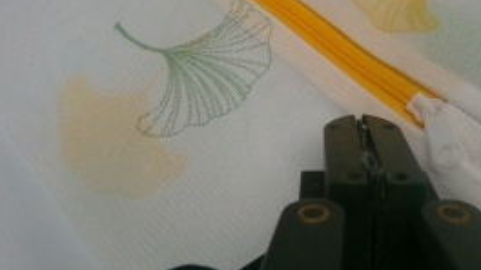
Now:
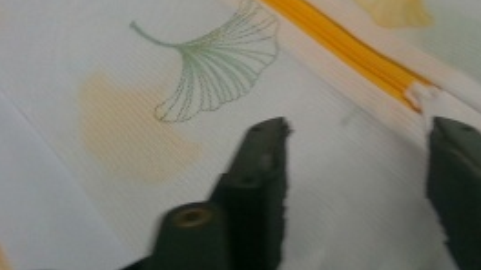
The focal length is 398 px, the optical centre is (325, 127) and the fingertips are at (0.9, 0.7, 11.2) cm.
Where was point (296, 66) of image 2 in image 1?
[290, 75]
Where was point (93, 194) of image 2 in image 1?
[68, 207]
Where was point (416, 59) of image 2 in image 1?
[420, 67]
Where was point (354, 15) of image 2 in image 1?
[354, 18]
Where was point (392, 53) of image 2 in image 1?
[394, 61]
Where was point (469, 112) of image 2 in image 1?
[476, 127]
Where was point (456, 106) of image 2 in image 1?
[462, 121]
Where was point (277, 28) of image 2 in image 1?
[271, 32]
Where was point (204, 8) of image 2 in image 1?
[194, 9]
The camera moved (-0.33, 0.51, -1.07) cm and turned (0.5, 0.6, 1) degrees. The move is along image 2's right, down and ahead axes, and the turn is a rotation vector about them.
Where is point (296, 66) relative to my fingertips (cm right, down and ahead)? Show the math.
In image 1: (290, 75)
Lens distortion: small
Corrected for the turn = (290, 75) rotated by (-0.5, -0.6, -1) degrees = (285, 79)
Shift in y = 79 - 66 = 13 px
Pixels from centre = 79 - 127 = -48 px
Depth = (focal length · move down - pixels from centre · move ahead) / shift = (398 · 0.51 - (-48) · (-1.07)) / 13 = (202.98 - 51.36) / 13 = 151.62 / 13 = 11.7 cm
Right of the camera = (x - centre x) · depth / focal length = (296 - 325) · 11.7 / 398 = -0.9 cm
Down from the camera = (y - centre y) · depth / focal length = (66 - 127) · 11.7 / 398 = -1.8 cm
From the fingertips = (right, down, depth) - fingertips = (-0.9, -1.8, 11.7) - (0.9, 0.7, 11.2) = (-1.8, -2.5, 0.5) cm
Would closing now pinch that exact spot? no
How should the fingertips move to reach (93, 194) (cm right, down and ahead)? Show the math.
In image 1: (68, 207)
Lens distortion: small
Corrected for the turn = (68, 207) rotated by (-0.5, -0.6, -1) degrees = (63, 216)
Shift in x = 63 - 93 = -30 px
Pixels from centre = 63 - 325 = -262 px
Depth = (focal length · move right - pixels from centre · move ahead) / shift = (398 · (-0.33) - (-262) · (-1.07)) / (-30) = (-131.34 - 280.34) / (-30) = -411.68 / (-30) = 13.7 cm
Right of the camera = (x - centre x) · depth / focal length = (93 - 325) · 13.7 / 398 = -8.0 cm
Down from the camera = (y - centre y) · depth / focal length = (194 - 127) · 13.7 / 398 = 2.3 cm
From the fingertips = (right, down, depth) - fingertips = (-8.0, 2.3, 13.7) - (0.9, 0.7, 11.2) = (-8.9, 1.6, 2.5) cm
Would closing now pinch that exact spot? no
